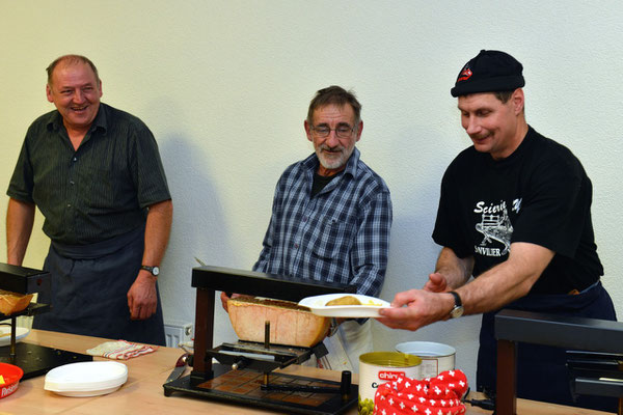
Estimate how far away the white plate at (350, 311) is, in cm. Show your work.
Edge pixels: (298, 304), (390, 304)
True span ≈ 22.6 cm
Span in the image = 390 − 298 = 92 px
Focal length ≈ 660 px
Distance = focal length × true span ÷ span in the image = 660 × 22.6 ÷ 92 = 162.1 cm
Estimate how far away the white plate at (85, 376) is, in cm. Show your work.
Edge pixels: (44, 382), (128, 376)
True span ≈ 24.3 cm
Span in the image = √((128 − 44)² + (382 − 376)²) = 84 px
Distance = focal length × true span ÷ span in the image = 660 × 24.3 ÷ 84 = 190.9 cm
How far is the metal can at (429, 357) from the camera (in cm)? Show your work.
Edge pixels: (395, 349), (456, 349)
True span ≈ 16.3 cm
Span in the image = 456 − 395 = 61 px
Distance = focal length × true span ÷ span in the image = 660 × 16.3 ÷ 61 = 176.4 cm
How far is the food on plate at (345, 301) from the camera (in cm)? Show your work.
Edge pixels: (326, 303), (360, 302)
True span ≈ 8.6 cm
Span in the image = √((360 − 326)² + (303 − 302)²) = 34 px
Distance = focal length × true span ÷ span in the image = 660 × 8.6 ÷ 34 = 166.9 cm
